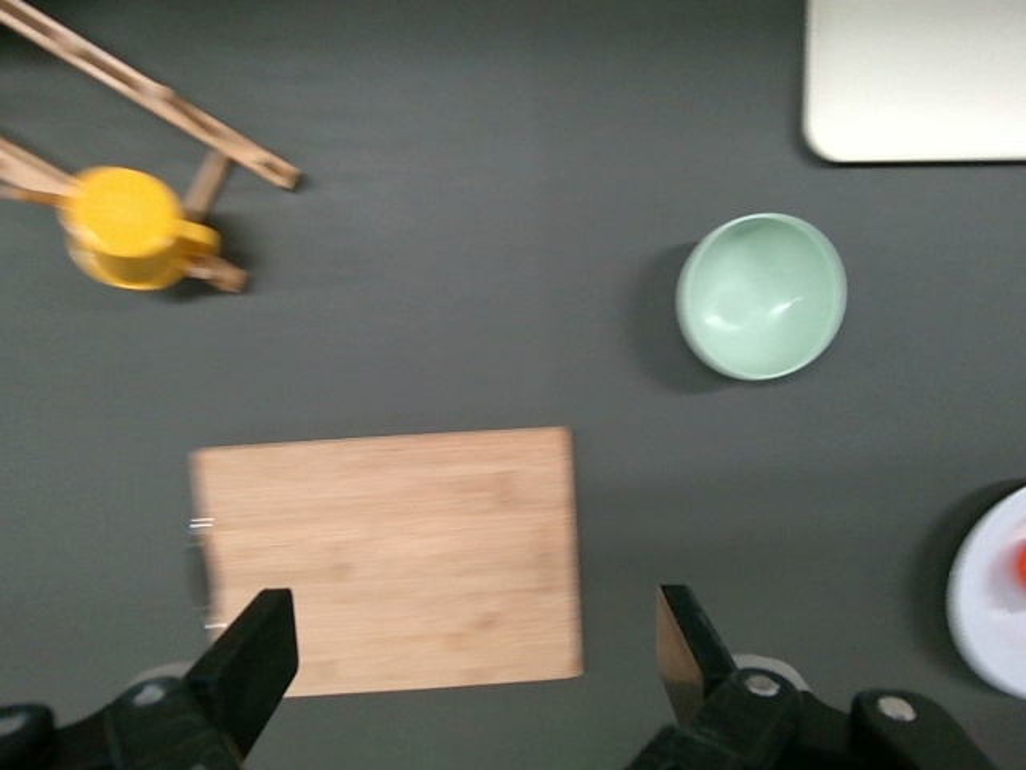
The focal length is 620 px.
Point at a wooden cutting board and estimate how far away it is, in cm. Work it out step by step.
Position in the image: (422, 552)
Endpoints: (210, 575), (577, 551)
Size in pixels = sqrt((577 - 210)^2 + (575 - 551)^2) = 368 px
Real size: about 34.1 cm
Depth = focal length * real size / size in pixels = 620 * 34.1 / 368 = 57.5 cm
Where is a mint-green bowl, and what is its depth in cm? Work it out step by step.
Position in the image: (763, 287)
Endpoints: (677, 296), (845, 296)
Size in pixels = 845 - 677 = 168 px
Real size: about 13.7 cm
Depth = focal length * real size / size in pixels = 620 * 13.7 / 168 = 50.6 cm
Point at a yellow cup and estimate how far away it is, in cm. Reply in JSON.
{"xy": [133, 239], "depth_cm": 44.3}
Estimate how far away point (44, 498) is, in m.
0.57
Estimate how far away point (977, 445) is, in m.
0.58
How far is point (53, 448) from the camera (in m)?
0.56
